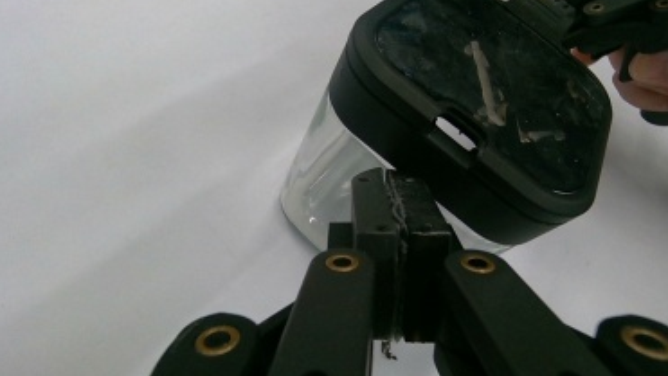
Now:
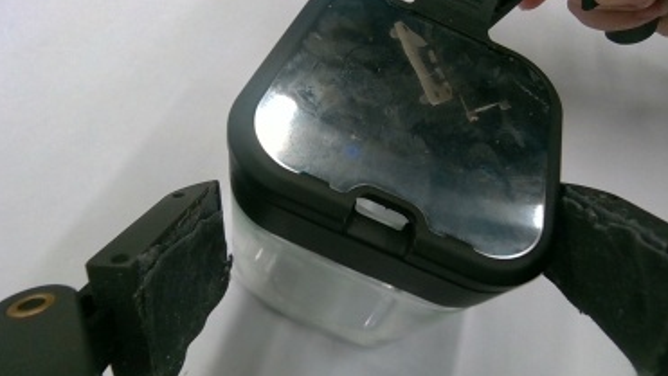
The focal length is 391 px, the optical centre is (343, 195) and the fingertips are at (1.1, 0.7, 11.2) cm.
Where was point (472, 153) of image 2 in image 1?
[536, 114]
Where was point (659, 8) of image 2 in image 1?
out of view
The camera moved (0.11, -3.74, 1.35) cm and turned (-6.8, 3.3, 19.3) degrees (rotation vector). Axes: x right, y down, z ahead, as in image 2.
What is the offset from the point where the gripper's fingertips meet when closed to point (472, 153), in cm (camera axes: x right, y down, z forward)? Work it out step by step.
Same point in image 1: (536, 114)
Lens distortion: small
Without the rotation = (536, 114) rotated by (6.8, -3.3, -19.3) degrees = (471, 10)
Parallax in y = 10 - 153 = -143 px
Pixels from centre = 10 - 195 = -185 px
Depth = (focal length * move down - pixels from centre * move ahead) / parallax = (391 * (-3.74) - (-185) * 1.35) / (-143) = (-1462.34 - (-249.75)) / (-143) = -1212.59 / (-143) = 8.5 cm
Right of the camera = (x - centre x) * depth / focal length = (472 - 343) * 8.5 / 391 = 2.8 cm
Down from the camera = (y - centre y) * depth / focal length = (153 - 195) * 8.5 / 391 = -0.9 cm
From the fingertips = (right, down, depth) - fingertips = (2.8, -0.9, 8.5) - (1.1, 0.7, 11.2) = (1.7, -1.6, -2.7) cm
Between the fingers? no
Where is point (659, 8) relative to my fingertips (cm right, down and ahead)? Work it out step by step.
Same point in image 1: out of view, so can't triangulate
Depth by eye ≈ 18.5 cm
Right of the camera ≈ 15.1 cm
Down from the camera ≈ -9.0 cm
From the fingertips = (right, down, depth) - fingertips = (15.1, -9.0, 18.5) - (1.1, 0.7, 11.2) = (14.0, -9.7, 7.3) cm
Between the fingers? no
